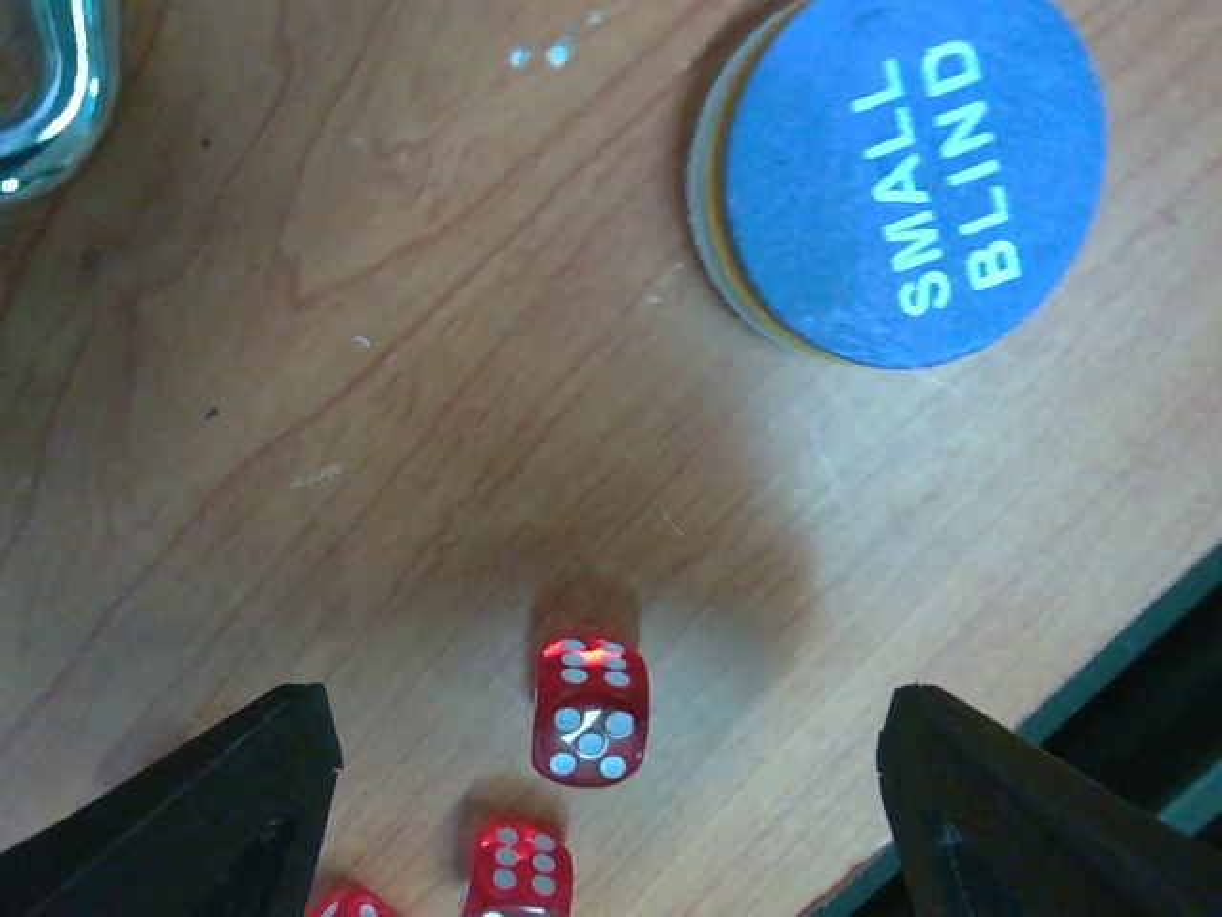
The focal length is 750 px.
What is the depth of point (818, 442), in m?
0.109
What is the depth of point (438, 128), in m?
0.095
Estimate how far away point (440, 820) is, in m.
0.121
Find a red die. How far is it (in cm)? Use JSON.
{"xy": [592, 698], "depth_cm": 10.0}
